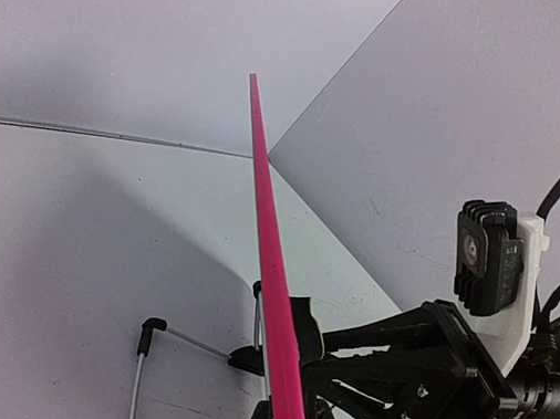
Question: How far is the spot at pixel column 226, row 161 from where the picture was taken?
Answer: 790 millimeters

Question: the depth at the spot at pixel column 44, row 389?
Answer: 225 millimeters

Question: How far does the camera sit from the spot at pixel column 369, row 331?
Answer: 202 millimeters

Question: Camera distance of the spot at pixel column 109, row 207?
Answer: 439 millimeters

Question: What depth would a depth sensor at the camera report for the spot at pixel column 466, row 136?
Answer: 748 millimeters

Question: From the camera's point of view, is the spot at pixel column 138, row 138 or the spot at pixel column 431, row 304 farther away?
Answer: the spot at pixel column 138, row 138

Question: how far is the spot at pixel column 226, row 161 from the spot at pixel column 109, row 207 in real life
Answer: 377 millimeters

